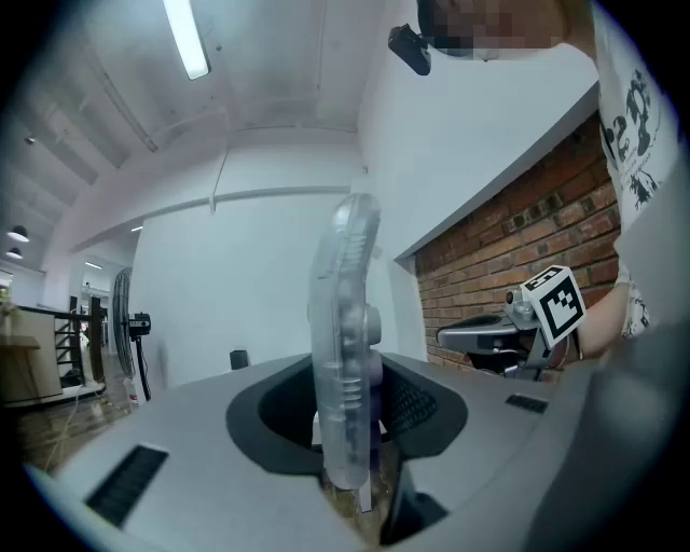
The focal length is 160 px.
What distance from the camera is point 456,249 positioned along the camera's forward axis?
0.773 meters

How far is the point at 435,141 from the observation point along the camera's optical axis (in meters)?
0.613

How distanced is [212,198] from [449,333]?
5.975 ft

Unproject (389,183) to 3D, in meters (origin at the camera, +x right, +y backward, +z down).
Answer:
(0.318, -1.073, -0.662)

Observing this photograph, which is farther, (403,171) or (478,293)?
(403,171)

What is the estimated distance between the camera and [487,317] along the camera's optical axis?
0.664 feet

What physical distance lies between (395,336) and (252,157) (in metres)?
2.057

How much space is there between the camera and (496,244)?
1.792ft

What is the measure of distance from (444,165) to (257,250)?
1.333 meters

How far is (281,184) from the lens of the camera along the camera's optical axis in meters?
1.270

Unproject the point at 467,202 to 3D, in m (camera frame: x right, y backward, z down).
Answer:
(0.494, -0.540, -0.296)

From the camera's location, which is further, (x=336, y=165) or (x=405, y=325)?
(x=336, y=165)

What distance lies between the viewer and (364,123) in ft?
4.383

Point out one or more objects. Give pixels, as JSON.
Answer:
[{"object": "calculator", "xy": [347, 346]}]

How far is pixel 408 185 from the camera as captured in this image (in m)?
0.884

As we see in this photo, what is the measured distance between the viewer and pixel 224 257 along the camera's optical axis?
113.2 cm

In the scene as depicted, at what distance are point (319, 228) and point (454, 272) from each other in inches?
40.32

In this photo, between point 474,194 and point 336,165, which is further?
point 336,165
